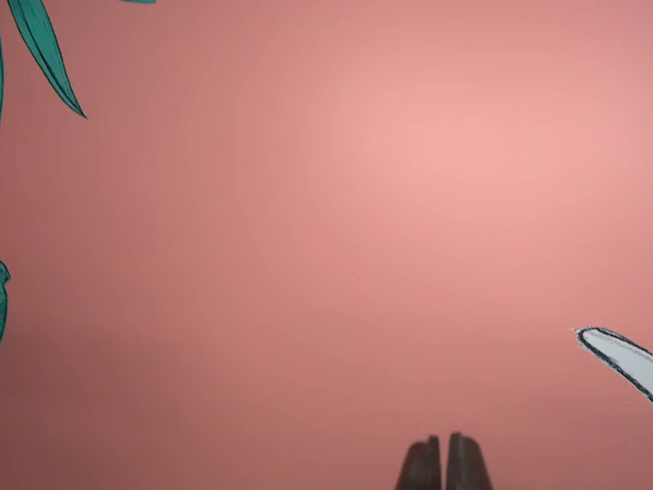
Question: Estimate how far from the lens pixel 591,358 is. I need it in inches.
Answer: 14.3 inches.

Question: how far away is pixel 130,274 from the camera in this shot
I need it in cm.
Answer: 55.0 centimeters.

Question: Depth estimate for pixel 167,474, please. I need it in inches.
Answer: 21.8 inches.

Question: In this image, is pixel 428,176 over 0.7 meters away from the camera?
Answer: No.

